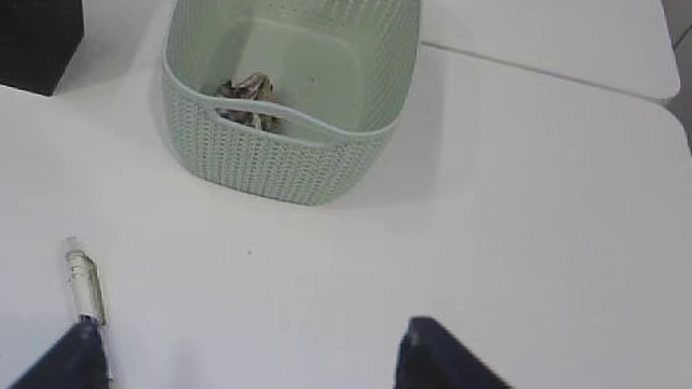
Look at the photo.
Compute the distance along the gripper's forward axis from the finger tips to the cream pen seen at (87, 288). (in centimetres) 25.7 centimetres
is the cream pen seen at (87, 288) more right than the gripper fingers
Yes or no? no
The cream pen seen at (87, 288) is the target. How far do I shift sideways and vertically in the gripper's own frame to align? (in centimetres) left by 8.8 centimetres; down by 15.1 centimetres
